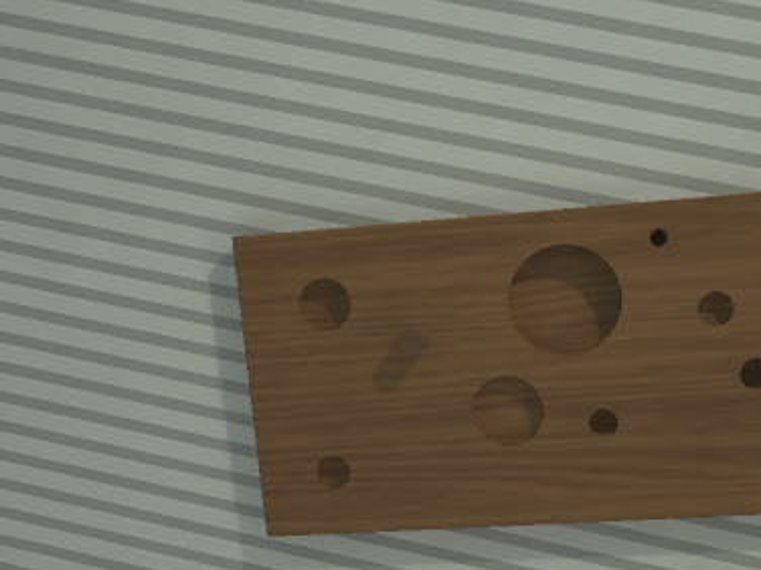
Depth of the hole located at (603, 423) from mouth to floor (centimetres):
0.6 cm
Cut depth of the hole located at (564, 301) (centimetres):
0.8 cm
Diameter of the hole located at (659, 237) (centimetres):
0.6 cm
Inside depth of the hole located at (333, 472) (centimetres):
0.5 cm
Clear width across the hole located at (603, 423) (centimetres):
1.0 cm
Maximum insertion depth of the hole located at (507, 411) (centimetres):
0.4 cm
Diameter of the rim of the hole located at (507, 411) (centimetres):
2.5 cm
